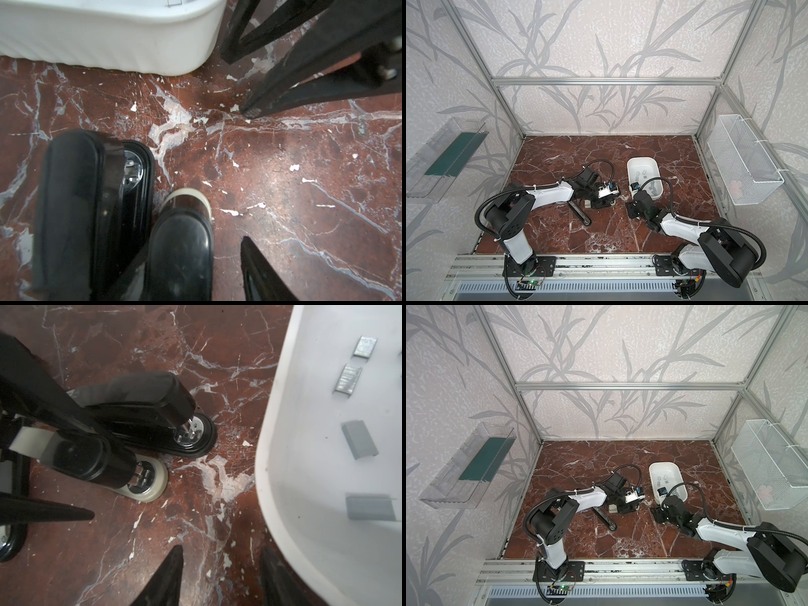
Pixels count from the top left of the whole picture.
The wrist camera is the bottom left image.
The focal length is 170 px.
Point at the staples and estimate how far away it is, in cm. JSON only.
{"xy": [360, 438], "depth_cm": 12.5}
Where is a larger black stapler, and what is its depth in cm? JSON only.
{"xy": [145, 401], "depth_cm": 10.3}
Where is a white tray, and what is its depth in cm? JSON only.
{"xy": [268, 435], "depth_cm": 7.5}
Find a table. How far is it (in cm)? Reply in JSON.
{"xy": [140, 344], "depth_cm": 22.0}
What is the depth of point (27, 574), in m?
0.151
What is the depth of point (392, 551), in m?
0.103
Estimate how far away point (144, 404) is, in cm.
10.4
